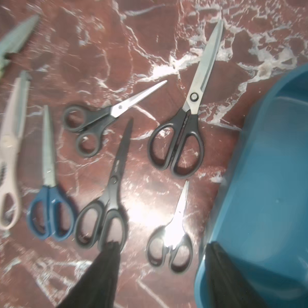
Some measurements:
- Does the black scissors at pixel (x=175, y=144) sit on the left-hand side of the gripper in this picture?
- No.
- distance left right from fingers to the long black-handled scissors at pixel (x=113, y=181)? Answer in centimetres.
- Left: 6.2cm.
- Suppose you drive the end effector forward by 10cm. Would you still come up short of the long black-handled scissors at pixel (x=113, y=181)?
- Yes.
- what's the forward distance to the black scissors at pixel (x=175, y=144) from the fingertips along the gripper's pointing direction
Answer in centimetres.
- Roughly 13.2cm.
